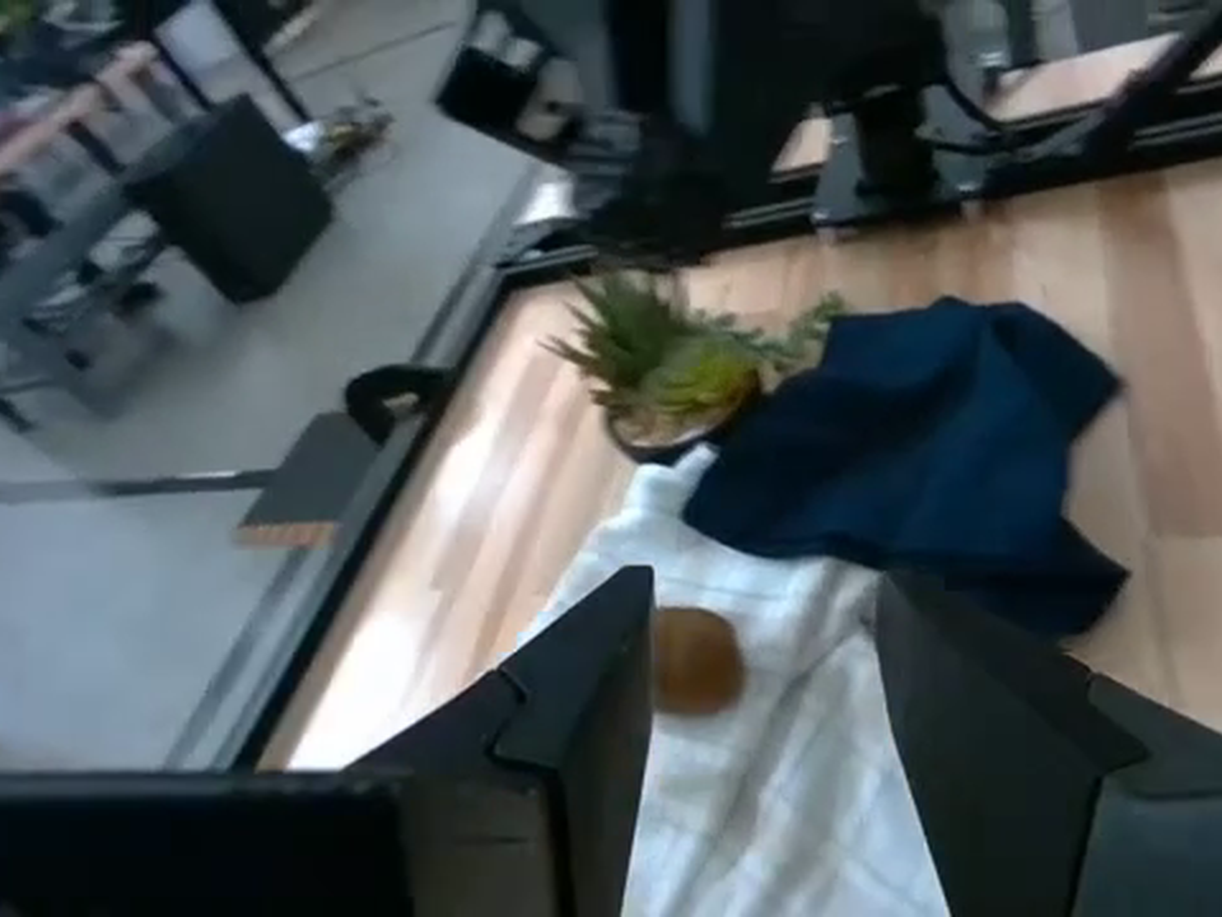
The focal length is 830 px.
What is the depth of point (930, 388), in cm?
47.7
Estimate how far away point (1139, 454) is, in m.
0.422
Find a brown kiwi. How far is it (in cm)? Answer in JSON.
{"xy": [696, 655], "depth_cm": 38.5}
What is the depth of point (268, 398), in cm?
285.8
